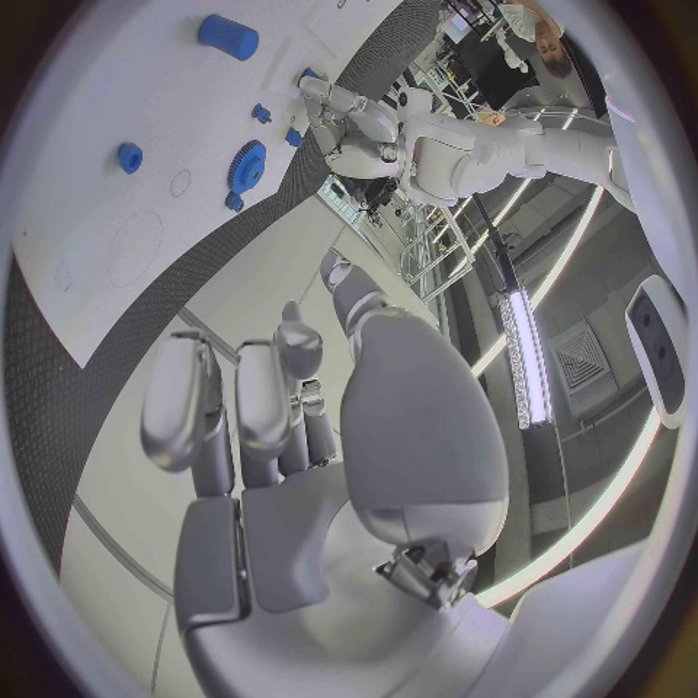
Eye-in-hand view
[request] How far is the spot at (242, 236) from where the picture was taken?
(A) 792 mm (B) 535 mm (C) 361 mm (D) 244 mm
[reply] (C) 361 mm
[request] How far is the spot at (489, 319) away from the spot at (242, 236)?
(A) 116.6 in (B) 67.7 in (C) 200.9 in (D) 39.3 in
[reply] (A) 116.6 in
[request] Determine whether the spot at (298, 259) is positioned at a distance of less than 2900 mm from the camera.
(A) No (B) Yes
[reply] (B) Yes
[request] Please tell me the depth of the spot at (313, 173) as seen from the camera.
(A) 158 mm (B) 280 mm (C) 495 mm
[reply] (C) 495 mm
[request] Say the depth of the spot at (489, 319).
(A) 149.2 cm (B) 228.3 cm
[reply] (B) 228.3 cm
